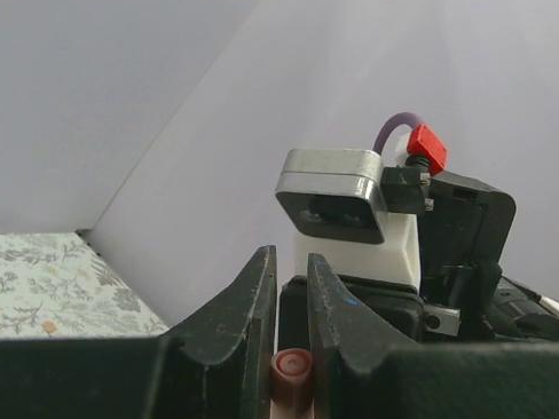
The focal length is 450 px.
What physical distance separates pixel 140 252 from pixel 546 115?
740 millimetres

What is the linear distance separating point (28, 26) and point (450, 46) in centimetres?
60.3

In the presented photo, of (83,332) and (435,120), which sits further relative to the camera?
(435,120)

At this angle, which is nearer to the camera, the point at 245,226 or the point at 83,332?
the point at 83,332

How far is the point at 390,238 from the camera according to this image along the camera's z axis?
7.38 inches

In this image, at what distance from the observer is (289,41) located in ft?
2.650

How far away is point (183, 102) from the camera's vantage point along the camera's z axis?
86.3 cm

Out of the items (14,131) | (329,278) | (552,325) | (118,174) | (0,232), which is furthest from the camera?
(118,174)

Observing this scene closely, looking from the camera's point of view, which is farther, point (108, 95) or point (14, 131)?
point (108, 95)

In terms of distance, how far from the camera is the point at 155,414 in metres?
0.036

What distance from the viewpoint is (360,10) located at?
770mm

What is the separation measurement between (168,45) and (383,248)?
0.644m

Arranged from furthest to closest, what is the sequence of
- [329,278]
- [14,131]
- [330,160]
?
[14,131], [330,160], [329,278]

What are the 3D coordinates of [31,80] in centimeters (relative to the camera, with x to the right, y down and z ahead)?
(-31.4, -16.3, 57.7)

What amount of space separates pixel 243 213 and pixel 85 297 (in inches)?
11.41

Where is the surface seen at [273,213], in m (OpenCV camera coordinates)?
(-0.010, 0.007, 0.795)

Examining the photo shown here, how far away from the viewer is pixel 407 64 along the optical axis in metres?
0.738

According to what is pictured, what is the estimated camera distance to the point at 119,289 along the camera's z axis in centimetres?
78.6

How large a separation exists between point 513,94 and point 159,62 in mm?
565

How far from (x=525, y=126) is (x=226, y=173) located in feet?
1.651

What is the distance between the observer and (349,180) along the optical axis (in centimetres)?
17.4

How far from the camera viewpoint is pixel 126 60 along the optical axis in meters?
0.677

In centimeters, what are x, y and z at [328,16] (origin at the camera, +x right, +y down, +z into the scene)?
(8.6, -34.1, 78.7)
